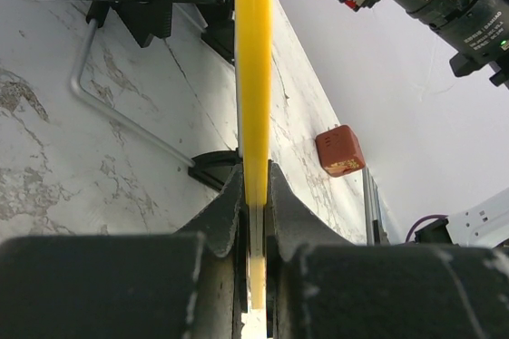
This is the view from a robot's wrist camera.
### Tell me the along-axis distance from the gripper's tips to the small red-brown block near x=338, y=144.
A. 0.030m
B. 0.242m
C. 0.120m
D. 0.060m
B.

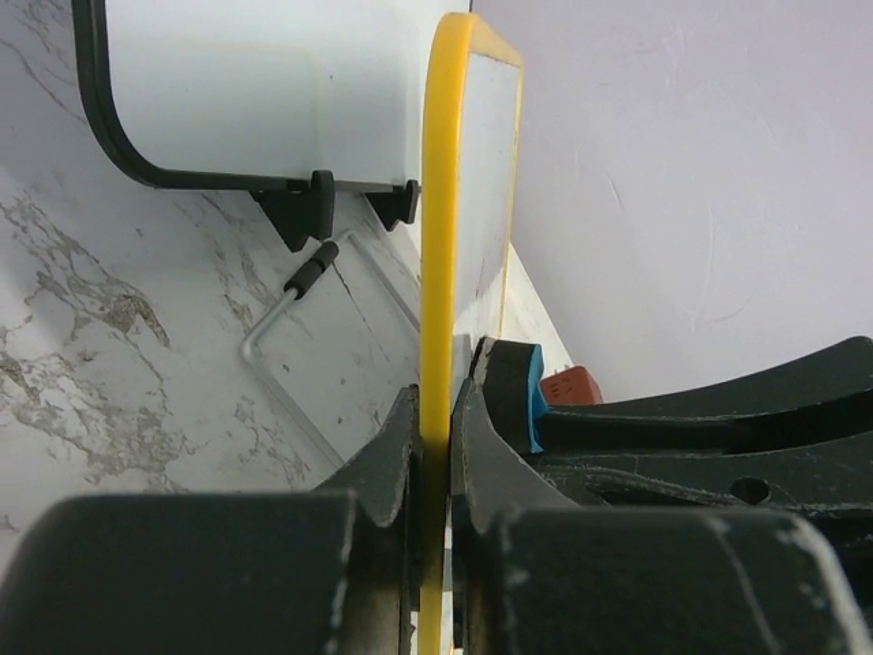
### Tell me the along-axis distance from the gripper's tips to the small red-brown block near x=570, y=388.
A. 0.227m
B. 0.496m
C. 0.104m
A.

